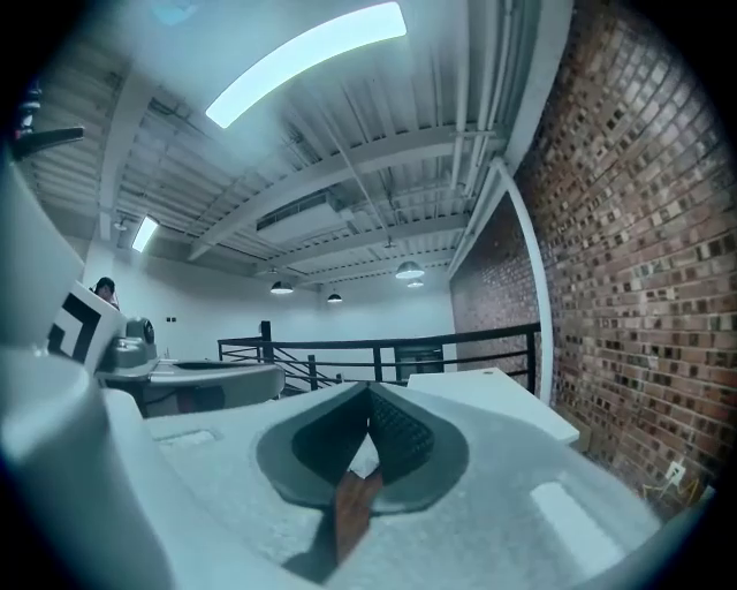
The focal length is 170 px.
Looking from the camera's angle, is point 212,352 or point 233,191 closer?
point 233,191

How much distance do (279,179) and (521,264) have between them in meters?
3.127

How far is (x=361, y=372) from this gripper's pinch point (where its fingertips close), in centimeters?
736.9

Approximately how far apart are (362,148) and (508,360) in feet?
10.586

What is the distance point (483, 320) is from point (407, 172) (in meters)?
2.977

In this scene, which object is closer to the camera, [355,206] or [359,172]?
[359,172]

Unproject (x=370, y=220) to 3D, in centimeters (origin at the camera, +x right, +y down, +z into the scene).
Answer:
(0.2, -149.2, 327.2)

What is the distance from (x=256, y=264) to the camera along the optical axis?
179.37 inches

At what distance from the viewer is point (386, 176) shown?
7.039ft

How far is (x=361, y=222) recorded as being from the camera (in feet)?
10.968

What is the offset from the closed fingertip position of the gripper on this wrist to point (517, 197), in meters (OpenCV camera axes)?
(1.308, -0.923, 1.031)

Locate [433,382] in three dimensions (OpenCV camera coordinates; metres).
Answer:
(0.401, 0.543, 1.001)

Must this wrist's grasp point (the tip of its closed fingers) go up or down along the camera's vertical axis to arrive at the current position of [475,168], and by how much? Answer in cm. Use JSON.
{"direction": "up", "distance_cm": 143.0}

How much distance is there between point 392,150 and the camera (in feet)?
4.786

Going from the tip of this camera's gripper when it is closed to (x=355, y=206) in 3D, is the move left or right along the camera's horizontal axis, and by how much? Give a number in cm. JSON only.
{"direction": "left", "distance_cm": 21.1}

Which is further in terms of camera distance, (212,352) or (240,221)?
(212,352)

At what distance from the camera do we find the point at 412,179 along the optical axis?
7.236 ft

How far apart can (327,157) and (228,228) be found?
191.9cm

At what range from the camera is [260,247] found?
146.92 inches

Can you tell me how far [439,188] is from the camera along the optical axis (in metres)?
2.030

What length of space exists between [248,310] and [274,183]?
3.891m

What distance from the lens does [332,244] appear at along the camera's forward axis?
3844 mm

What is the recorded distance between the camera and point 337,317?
6394 millimetres

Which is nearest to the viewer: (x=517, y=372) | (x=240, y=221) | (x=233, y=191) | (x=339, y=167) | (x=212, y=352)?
(x=517, y=372)

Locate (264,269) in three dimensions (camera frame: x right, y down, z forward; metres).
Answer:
(-2.987, -0.766, 4.443)

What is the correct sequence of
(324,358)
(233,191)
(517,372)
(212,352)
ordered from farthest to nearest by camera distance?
(324,358) > (212,352) > (233,191) > (517,372)

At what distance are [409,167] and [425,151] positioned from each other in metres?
0.645
